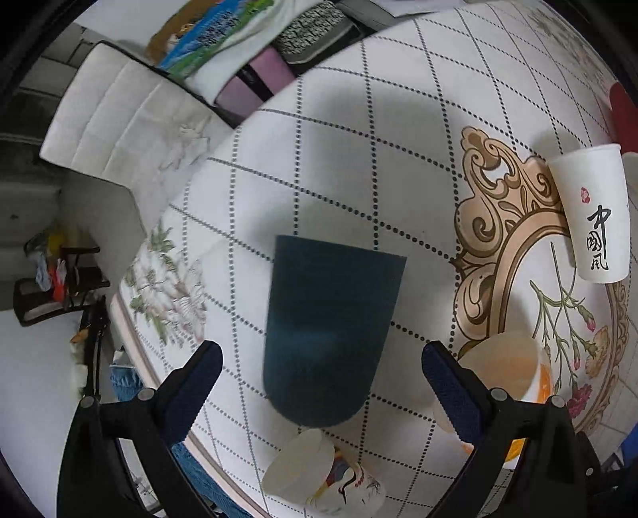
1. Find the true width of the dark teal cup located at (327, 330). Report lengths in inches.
Best guess: 2.6 inches.
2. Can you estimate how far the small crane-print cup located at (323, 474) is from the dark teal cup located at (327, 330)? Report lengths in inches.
roughly 4.6 inches
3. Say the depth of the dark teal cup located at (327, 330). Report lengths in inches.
About 4.5 inches.
